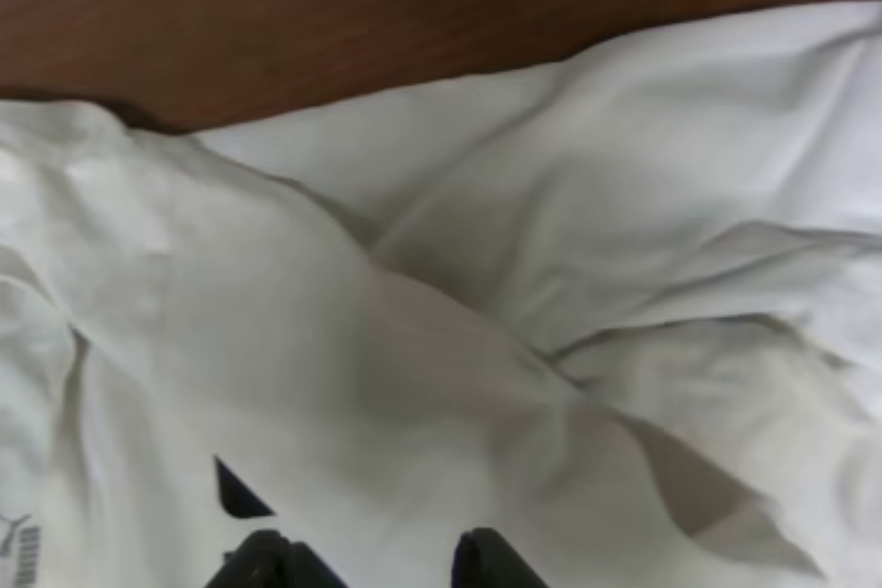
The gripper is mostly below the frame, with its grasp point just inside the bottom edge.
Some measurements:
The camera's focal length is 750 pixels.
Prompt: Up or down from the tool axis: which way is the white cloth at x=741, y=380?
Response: The gripper should go down.

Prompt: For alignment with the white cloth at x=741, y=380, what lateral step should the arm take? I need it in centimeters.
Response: 9.2 centimeters to the right.

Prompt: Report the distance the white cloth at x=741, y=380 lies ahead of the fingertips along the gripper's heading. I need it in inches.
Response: Something like 3.5 inches.

